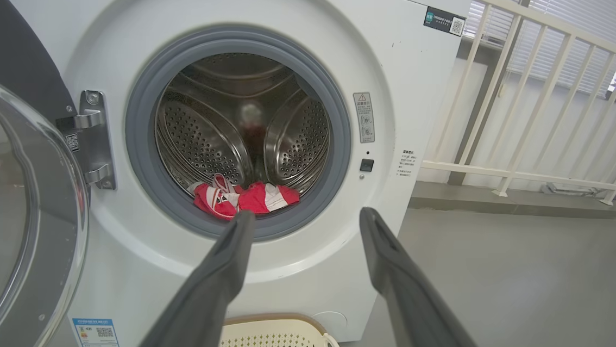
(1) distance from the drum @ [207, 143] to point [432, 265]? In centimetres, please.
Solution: My estimate is 95.4cm.
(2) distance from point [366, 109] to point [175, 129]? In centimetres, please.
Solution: My estimate is 57.8cm.
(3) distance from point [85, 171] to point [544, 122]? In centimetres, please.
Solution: My estimate is 232.8cm.
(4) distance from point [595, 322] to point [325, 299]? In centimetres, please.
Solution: My estimate is 105.1cm.
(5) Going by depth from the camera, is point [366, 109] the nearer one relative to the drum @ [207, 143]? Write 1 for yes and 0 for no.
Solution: 1
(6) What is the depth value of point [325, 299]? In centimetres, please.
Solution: About 55.2cm.
